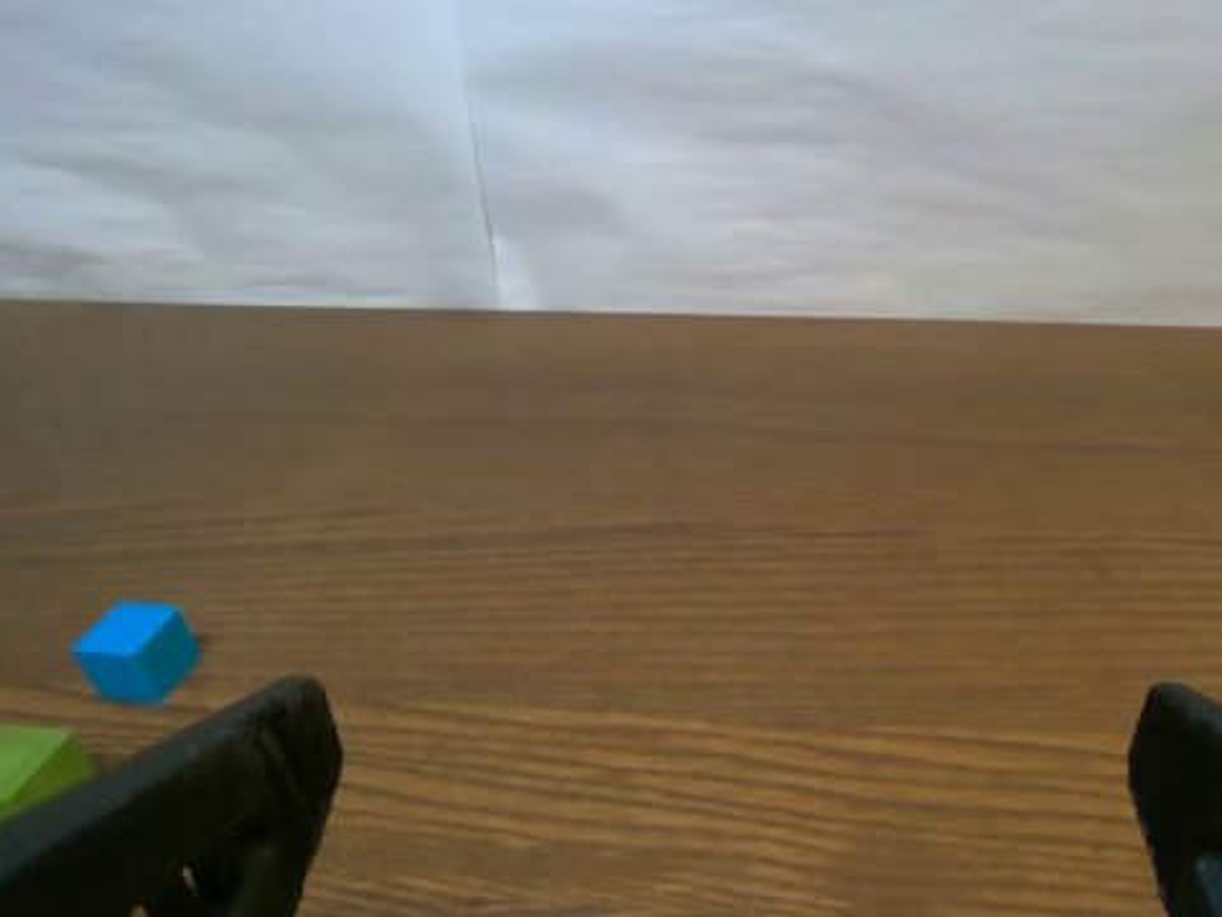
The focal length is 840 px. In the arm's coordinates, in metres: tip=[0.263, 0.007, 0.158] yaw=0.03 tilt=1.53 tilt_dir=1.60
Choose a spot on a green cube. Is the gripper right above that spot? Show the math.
Green cube: pixel (29, 762)
Spot straight below the gripper: below the picture
Offset right in the picture ≈ -0.228 m
Offset up in the picture ≈ 0.105 m
Picture right, in the arm's axes = (cos(yaw), sin(yaw)) = (cos(0.03), sin(0.03)) = (1.000, 0.030)
Picture up, in the arm's axes = (-sin(yaw), cos(yaw)) = (-0.030, 1.000)
Move = offset right · picture right + offset up · picture up = -0.228 · (1.000, 0.030) + 0.105 · (-0.030, 1.000) = (-0.231, 0.098) m
Target = tip + move = (0.263, 0.007) + (-0.231, 0.098) = (0.032, 0.105) m
Length of the move = √((-0.231)² + 0.098²) = 0.251 m
Lined up (within 0.02 m)? 0.251 ≥ 0.02, so no
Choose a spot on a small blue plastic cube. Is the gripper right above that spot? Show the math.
Small blue plastic cube: pixel (136, 650)
Spot straight below the gripper: below the picture
Offset right in the picture ≈ -0.228 m
Offset up in the picture ≈ 0.158 m
Picture right, in the arm's axes = (cos(yaw), sin(yaw)) = (cos(0.03), sin(0.03)) = (1.000, 0.030)
Picture up, in the arm's axes = (-sin(yaw), cos(yaw)) = (-0.030, 1.000)
Move = offset right · picture right + offset up · picture up = -0.228 · (1.000, 0.030) + 0.158 · (-0.030, 1.000) = (-0.233, 0.151) m
Target = tip + move = (0.263, 0.007) + (-0.233, 0.151) = (0.030, 0.158) m
Length of the move = √((-0.233)² + 0.151²) = 0.278 m
Lined up (within 0.02 m)? 0.278 ≥ 0.02, so no
